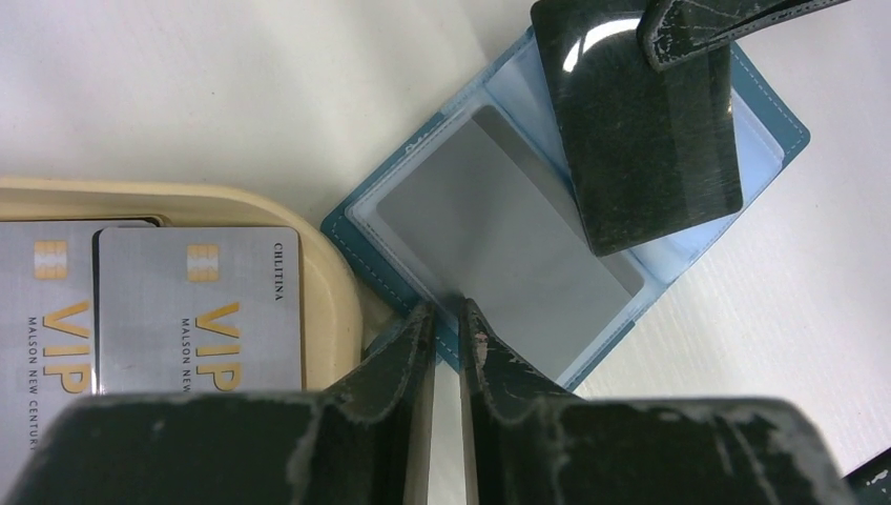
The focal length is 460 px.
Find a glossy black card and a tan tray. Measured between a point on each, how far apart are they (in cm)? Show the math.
Glossy black card: pixel (644, 120), depth ≈ 13.7 cm
Tan tray: pixel (44, 195), depth ≈ 11.2 cm
Offset across the image ≈ 16.2 cm
Depth offset = 13.7 − 11.2 = 2.5 cm
Straight-line distance = √(offset across the image² + depth offset²) = √(16.2² + 2.5²) = 16.4 cm
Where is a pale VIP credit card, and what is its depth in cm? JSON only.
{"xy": [199, 284], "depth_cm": 13.1}
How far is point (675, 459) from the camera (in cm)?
3.1
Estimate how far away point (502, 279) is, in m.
0.150
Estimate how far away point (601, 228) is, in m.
0.150
